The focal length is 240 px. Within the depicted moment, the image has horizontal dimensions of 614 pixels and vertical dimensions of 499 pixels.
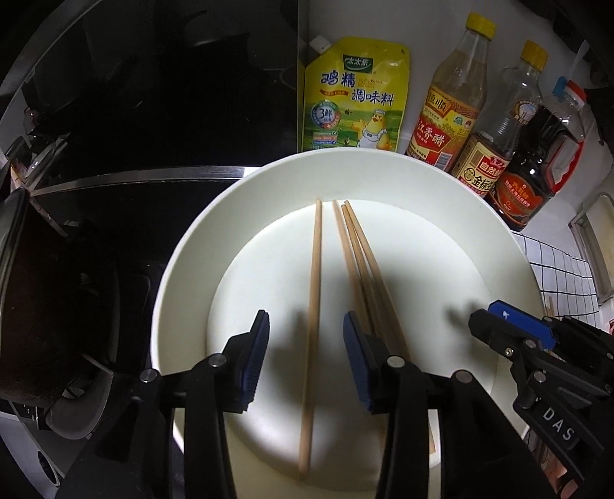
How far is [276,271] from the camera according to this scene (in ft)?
0.619

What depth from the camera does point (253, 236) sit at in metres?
0.202

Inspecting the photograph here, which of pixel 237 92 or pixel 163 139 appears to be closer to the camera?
pixel 237 92

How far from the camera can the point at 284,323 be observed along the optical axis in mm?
169

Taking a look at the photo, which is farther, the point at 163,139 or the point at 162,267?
the point at 163,139

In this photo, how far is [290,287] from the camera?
0.183 meters

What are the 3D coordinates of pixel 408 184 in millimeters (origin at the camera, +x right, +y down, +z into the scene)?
(97, -69, 201)

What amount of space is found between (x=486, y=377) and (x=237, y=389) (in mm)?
212

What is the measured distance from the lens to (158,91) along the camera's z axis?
0.172 metres

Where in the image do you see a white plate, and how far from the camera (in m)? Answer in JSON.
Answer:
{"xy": [441, 215], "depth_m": 0.204}

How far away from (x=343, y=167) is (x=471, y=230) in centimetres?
13.8

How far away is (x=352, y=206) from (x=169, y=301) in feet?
0.582

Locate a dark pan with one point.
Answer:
[46,307]

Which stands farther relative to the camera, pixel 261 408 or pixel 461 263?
pixel 461 263

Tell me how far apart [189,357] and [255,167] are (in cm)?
22.3

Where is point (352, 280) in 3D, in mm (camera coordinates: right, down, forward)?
(37, 18, 185)

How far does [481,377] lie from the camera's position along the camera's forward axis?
0.146 metres

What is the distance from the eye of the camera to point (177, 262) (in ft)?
0.424

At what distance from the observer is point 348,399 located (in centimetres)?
14.3

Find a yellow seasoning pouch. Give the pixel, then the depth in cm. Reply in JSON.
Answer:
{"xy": [353, 100], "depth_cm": 22.9}
